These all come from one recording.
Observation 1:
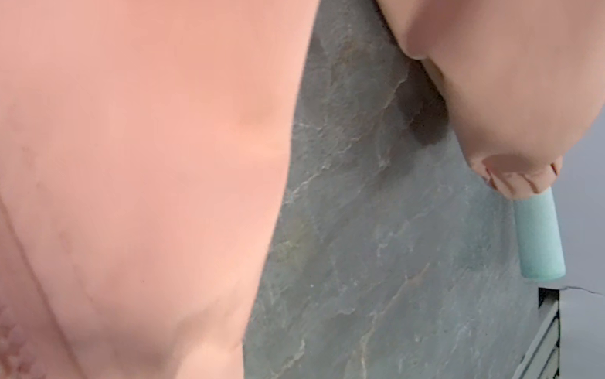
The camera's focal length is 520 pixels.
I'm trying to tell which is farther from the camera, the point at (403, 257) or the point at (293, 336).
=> point at (403, 257)
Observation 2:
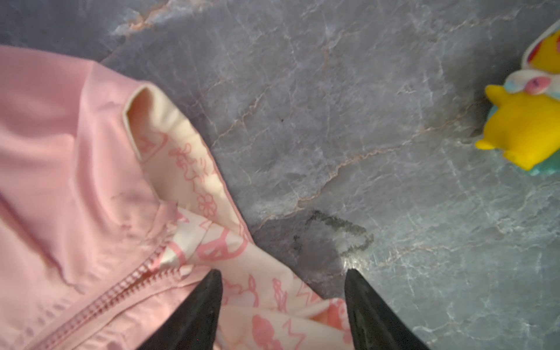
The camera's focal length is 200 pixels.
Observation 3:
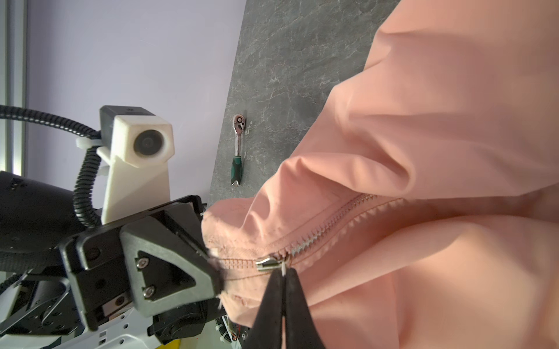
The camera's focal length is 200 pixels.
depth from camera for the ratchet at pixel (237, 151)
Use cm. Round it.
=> 45
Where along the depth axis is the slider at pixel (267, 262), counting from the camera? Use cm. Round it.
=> 11
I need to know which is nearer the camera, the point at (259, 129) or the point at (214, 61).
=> point at (259, 129)
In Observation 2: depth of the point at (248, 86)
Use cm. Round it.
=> 11
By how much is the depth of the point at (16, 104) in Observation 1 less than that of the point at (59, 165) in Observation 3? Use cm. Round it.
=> 37
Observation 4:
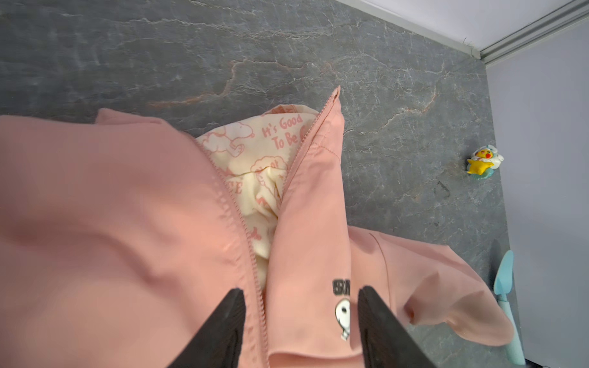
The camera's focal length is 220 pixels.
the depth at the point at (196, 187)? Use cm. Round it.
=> 18
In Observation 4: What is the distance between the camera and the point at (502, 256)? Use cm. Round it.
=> 48
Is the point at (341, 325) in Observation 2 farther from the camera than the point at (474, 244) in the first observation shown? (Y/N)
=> N
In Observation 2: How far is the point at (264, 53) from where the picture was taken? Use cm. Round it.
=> 10
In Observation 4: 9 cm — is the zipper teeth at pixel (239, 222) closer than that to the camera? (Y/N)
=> N
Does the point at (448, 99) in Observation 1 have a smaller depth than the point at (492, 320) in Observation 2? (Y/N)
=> N
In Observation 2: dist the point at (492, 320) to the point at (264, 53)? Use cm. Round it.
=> 20
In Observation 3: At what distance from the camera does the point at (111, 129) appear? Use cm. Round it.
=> 14
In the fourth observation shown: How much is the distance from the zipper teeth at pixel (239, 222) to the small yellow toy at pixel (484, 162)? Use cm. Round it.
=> 49
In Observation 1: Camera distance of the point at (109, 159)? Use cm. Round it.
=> 8
